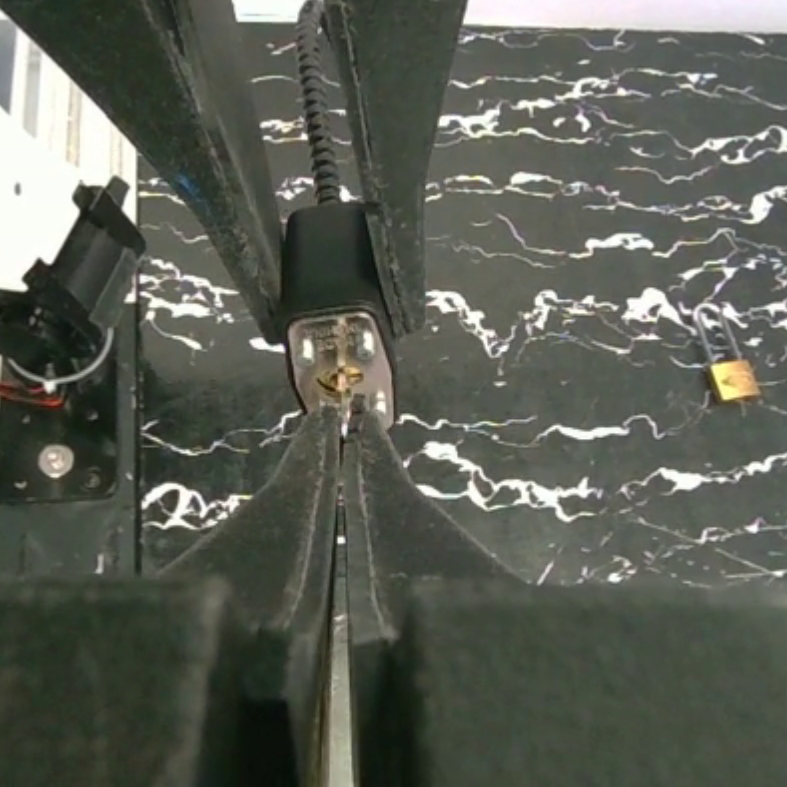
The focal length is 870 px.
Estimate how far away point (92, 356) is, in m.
0.495
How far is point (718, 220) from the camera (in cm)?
65.9
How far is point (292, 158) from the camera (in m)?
0.627
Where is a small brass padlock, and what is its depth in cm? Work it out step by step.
Position in the image: (730, 368)
Edge pixels: (701, 303), (740, 400)
Span in the image = sqrt((740 - 701)^2 + (400 - 303)^2) = 105 px
True span: about 7.6 cm
Depth = focal length * true span / span in the image = 870 * 7.6 / 105 = 63.0 cm
